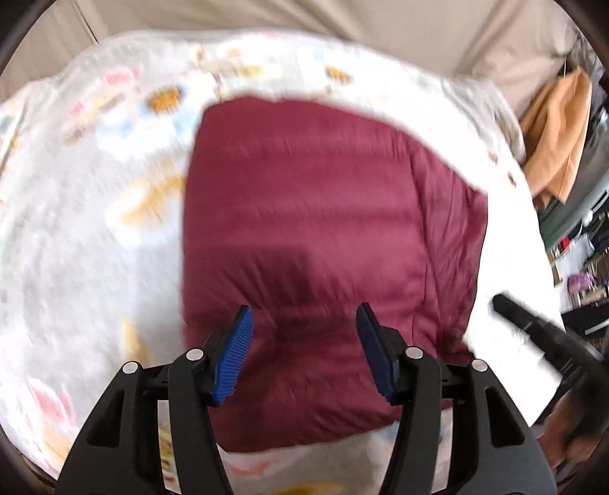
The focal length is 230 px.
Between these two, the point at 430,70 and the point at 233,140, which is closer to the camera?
the point at 233,140

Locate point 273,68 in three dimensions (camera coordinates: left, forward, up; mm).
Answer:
(55, 328, 325)

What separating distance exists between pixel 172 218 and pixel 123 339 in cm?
14.4

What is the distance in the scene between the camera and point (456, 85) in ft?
1.463

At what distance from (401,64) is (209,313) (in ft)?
2.247

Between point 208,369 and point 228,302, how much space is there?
0.085 m

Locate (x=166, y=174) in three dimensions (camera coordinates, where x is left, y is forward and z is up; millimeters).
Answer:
(176, 252, 96)

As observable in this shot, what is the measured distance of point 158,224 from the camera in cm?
22.7

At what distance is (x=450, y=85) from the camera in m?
0.452

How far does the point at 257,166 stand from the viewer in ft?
0.582

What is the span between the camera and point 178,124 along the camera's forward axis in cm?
28.6

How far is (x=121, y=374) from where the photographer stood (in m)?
0.053

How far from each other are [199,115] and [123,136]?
134 mm

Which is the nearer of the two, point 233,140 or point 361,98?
point 233,140

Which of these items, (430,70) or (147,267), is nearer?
(147,267)

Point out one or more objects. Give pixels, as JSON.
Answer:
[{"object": "big dark red puffy jacket", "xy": [312, 235]}, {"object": "soft white blanket", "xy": [95, 235]}]

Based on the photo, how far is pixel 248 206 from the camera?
16.5cm

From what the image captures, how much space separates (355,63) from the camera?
0.387 metres
